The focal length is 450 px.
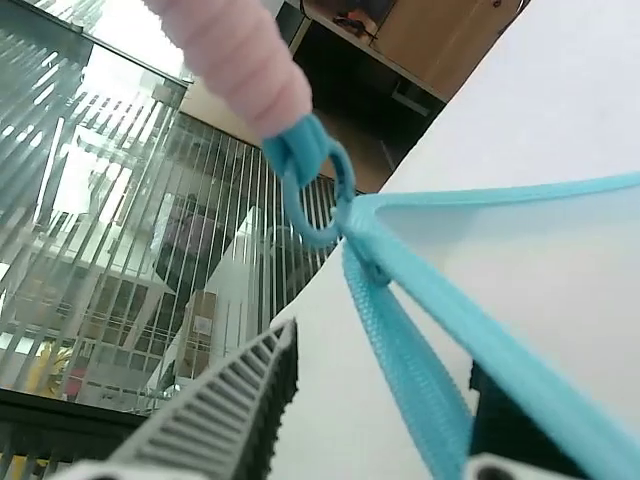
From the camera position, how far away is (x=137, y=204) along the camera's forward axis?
81.1 cm

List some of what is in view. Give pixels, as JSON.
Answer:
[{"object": "zip", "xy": [400, 361]}, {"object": "blue ring", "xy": [310, 195]}]

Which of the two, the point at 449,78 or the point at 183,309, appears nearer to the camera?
the point at 183,309

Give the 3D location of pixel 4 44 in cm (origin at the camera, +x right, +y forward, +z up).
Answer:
(-65.9, 93.3, 40.8)

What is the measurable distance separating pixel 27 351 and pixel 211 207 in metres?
0.439

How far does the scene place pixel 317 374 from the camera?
536mm

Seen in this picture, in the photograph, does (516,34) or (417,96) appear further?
(417,96)

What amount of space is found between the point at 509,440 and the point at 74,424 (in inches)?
21.76

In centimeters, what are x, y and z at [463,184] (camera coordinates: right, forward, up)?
(13.5, 42.9, 5.3)

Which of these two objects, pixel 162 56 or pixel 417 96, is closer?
pixel 162 56

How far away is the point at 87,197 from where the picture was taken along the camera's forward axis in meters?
0.763

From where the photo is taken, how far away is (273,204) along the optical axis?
1021 mm

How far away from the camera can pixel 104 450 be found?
0.519 metres

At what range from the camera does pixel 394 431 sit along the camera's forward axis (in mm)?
388

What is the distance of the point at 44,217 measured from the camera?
69.2 cm

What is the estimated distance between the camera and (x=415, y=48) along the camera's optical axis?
113.2cm

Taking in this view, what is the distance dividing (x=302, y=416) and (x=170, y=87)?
921 millimetres

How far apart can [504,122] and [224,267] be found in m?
0.554
